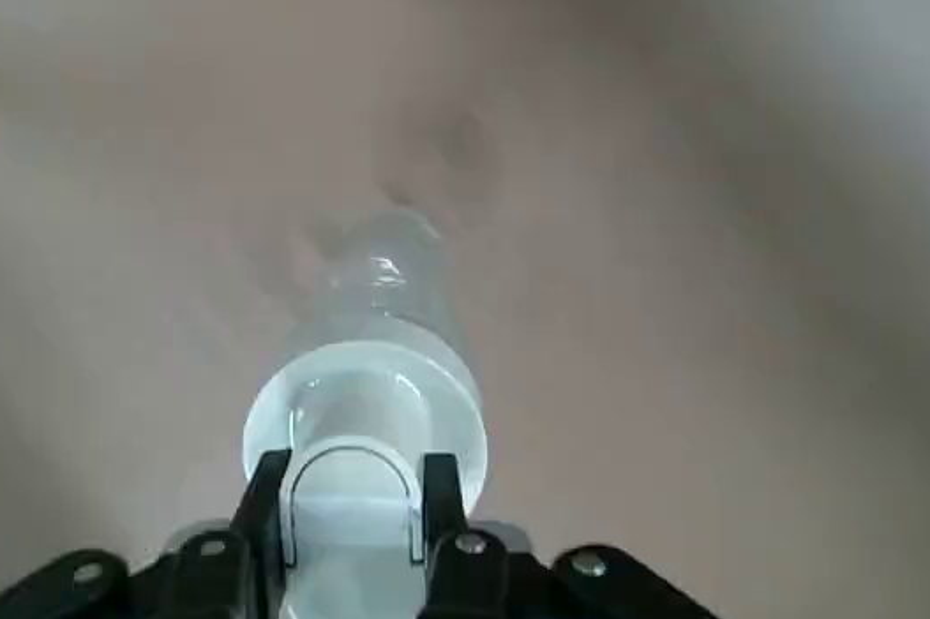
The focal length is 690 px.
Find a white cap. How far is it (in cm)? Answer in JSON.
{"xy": [382, 397], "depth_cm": 15.8}
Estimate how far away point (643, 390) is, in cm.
45.2
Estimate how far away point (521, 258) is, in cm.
44.5
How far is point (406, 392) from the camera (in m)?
0.17
